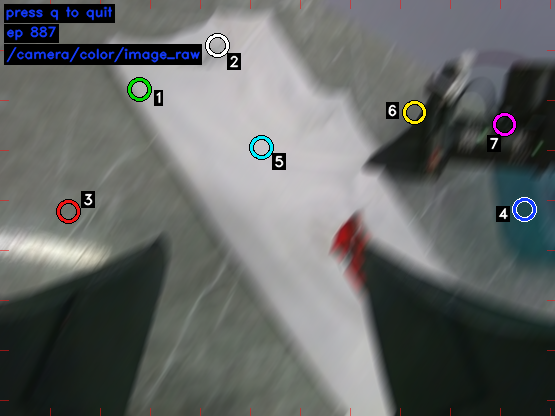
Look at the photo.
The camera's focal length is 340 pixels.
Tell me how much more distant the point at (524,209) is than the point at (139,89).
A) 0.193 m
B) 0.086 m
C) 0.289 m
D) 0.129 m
C

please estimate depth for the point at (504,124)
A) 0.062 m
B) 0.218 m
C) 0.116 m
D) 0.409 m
D

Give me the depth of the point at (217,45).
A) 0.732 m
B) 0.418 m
B

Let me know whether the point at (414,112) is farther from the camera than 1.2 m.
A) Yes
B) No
B

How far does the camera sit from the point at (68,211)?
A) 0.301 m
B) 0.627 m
A

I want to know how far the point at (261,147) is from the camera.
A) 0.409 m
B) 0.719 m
A

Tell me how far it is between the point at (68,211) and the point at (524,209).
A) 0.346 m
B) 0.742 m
B

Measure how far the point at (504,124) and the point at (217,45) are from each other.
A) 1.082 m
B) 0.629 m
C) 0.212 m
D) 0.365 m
D

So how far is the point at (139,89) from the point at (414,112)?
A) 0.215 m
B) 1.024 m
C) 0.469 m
C

